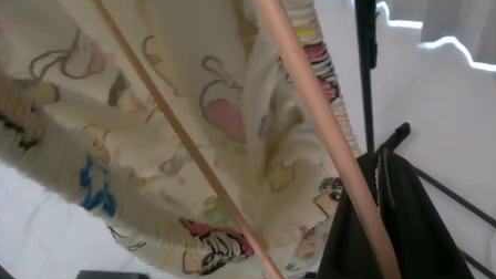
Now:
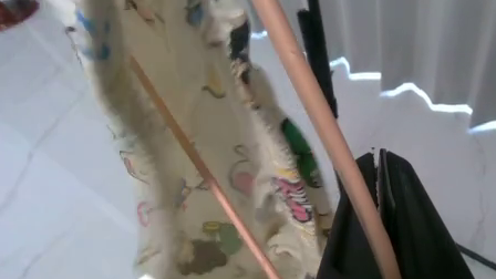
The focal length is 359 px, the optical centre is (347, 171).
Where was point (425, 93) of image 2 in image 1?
[467, 49]
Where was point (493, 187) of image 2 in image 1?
out of view
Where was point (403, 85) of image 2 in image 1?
[444, 38]
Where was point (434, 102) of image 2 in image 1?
[475, 59]
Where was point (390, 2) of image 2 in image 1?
out of view
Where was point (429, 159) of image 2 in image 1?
[461, 120]
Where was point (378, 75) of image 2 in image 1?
[419, 25]
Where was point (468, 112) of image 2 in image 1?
out of view
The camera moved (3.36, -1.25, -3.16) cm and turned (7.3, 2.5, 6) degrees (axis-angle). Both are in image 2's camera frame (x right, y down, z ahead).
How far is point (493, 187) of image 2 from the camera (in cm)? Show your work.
Match in image 1: out of view, so can't triangulate
Depth by eye ≈ 124.8 cm
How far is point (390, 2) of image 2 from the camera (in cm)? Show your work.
Match in image 1: out of view, so can't triangulate
Depth by eye ≈ 125.2 cm
